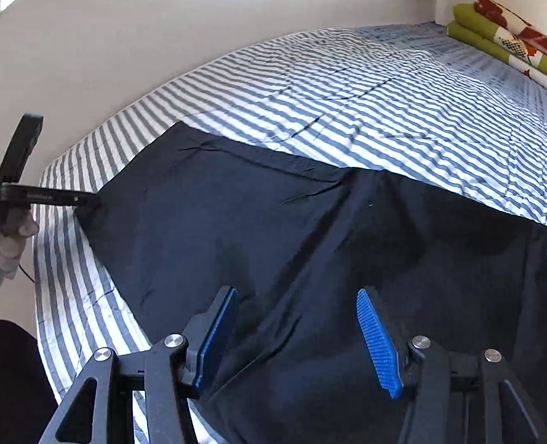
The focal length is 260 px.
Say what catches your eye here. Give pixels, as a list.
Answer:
- green-and-red folded blanket (537, 57)

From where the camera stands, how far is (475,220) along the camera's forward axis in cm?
18.3

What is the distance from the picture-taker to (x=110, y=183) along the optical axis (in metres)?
0.293

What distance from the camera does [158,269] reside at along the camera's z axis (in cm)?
20.7

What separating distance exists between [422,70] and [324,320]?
1.797 ft

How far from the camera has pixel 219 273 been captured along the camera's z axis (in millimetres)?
198

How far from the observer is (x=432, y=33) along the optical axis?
2.445ft

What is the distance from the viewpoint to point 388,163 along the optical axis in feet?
0.820

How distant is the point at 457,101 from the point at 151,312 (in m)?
0.534

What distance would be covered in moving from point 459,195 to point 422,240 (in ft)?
0.238

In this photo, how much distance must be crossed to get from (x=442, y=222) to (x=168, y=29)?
0.620 m

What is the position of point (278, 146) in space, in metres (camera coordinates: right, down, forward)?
(0.005, -0.086, 0.285)

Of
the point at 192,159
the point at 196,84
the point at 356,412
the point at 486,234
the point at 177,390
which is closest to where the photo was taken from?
the point at 177,390

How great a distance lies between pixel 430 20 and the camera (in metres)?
0.956

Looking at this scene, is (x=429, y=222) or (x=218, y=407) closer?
(x=218, y=407)

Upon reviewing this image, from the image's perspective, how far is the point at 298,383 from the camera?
141 mm

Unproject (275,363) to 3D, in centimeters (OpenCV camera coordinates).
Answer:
(0.0, 9.4, 15.1)

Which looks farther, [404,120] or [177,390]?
[404,120]
